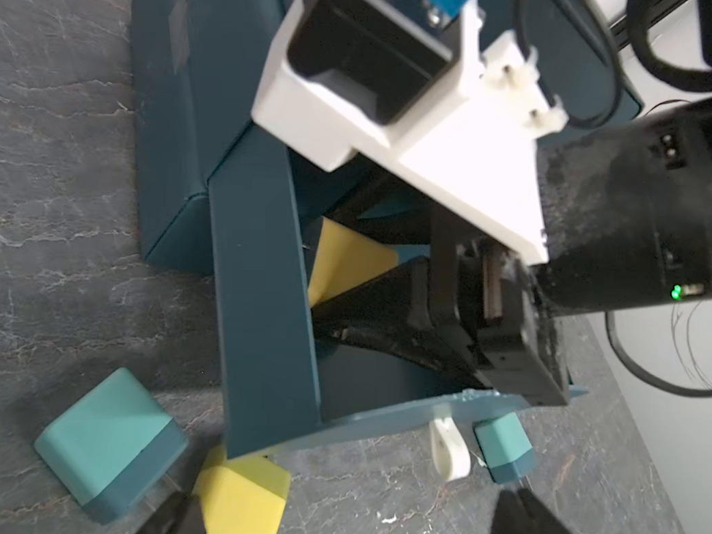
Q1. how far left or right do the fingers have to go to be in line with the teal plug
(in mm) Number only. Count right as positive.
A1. -98

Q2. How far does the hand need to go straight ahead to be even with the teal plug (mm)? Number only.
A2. 71

